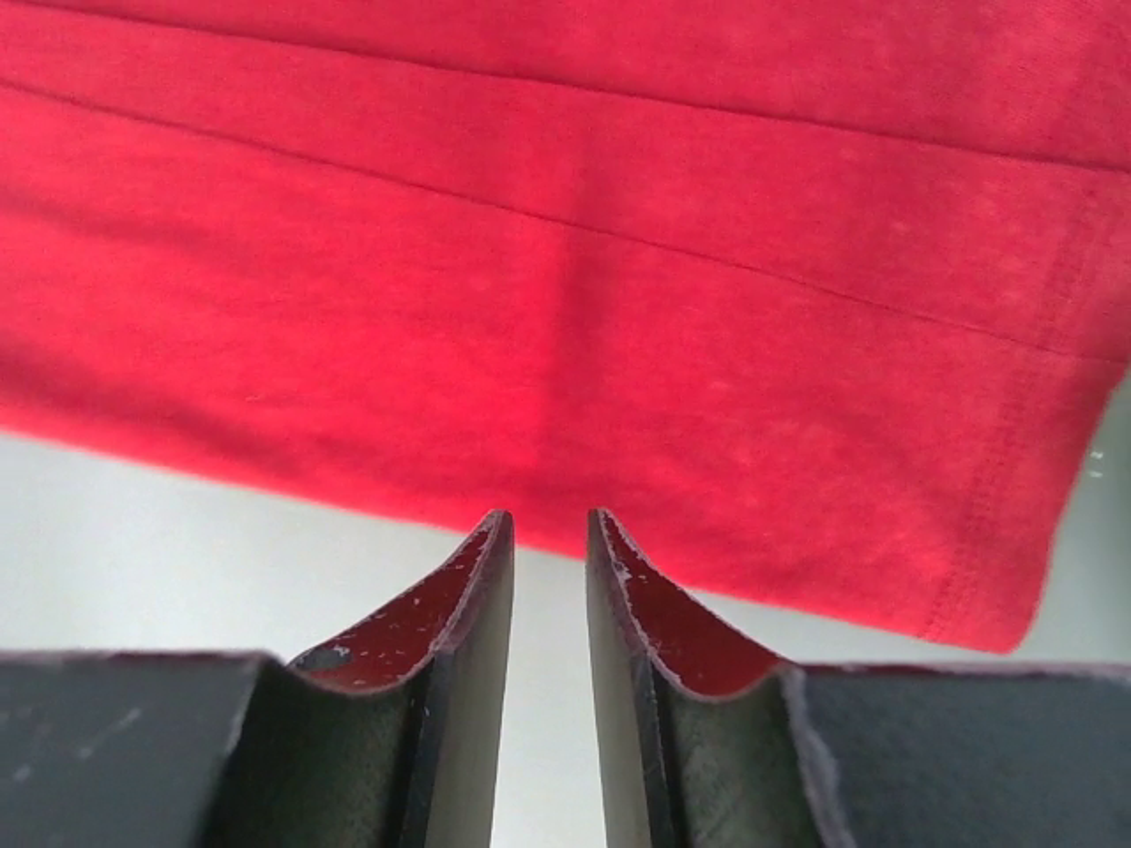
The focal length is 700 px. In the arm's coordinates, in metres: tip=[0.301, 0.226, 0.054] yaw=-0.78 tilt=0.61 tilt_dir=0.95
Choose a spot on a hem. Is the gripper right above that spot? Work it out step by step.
Hem: at (566, 265)
Where the gripper would land: (564, 468)
Error right in the picture ≈ 0.000 m
Error up in the picture ≈ 0.052 m
Picture right, in the arm's axes = (cos(yaw), sin(yaw)) = (cos(-0.78), sin(-0.78)) = (0.711, -0.703)
Picture up, in the arm's axes = (-sin(yaw), cos(yaw)) = (0.703, 0.711)
Move = error right · picture right + error up · picture up = 0.000 · (0.711, -0.703) + 0.052 · (0.703, 0.711) = (0.037, 0.037) m
New position = tip + move = (0.301, 0.226) + (0.037, 0.037) = (0.338, 0.263) m
Length of the move = √(0.037² + 0.037²) = 0.052 m
Lined up (within 0.02 m)? 0.052 ≥ 0.02, so no
